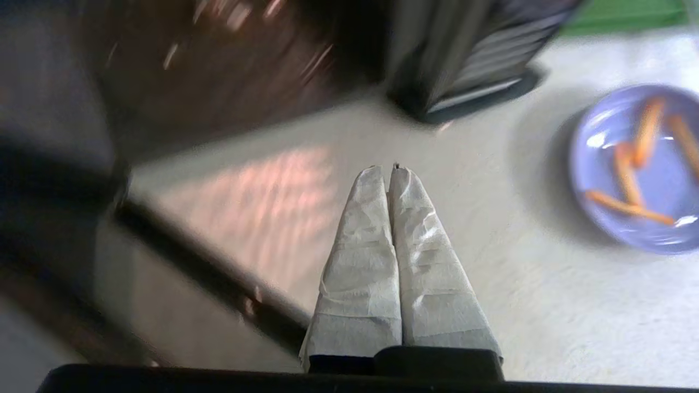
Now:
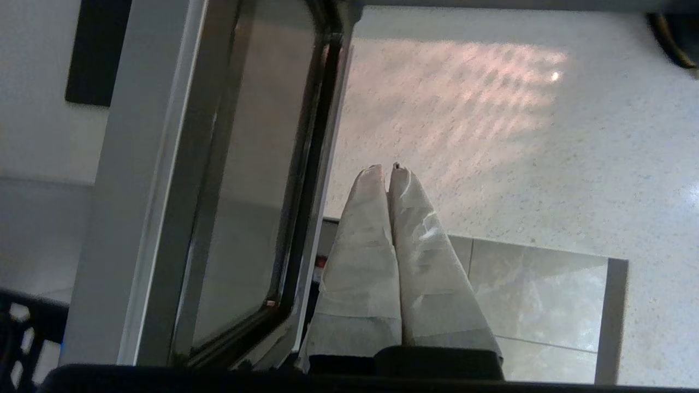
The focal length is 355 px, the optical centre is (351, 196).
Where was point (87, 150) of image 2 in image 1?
out of view
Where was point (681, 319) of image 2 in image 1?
[511, 336]
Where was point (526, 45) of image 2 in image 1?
[295, 149]
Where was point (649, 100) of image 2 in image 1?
[411, 162]
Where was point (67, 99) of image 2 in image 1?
out of view
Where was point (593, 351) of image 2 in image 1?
out of view
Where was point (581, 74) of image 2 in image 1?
[350, 160]
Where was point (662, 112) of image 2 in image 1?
[425, 168]
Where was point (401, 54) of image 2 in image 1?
[187, 198]
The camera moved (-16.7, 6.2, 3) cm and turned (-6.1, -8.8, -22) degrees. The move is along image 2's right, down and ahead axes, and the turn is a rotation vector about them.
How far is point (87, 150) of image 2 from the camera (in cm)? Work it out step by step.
Match in image 1: out of view, so can't triangulate
Depth by eye ≈ 45.8 cm
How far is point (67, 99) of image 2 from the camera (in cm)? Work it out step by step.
Match in image 1: out of view, so can't triangulate
Depth by eye ≈ 46.0 cm
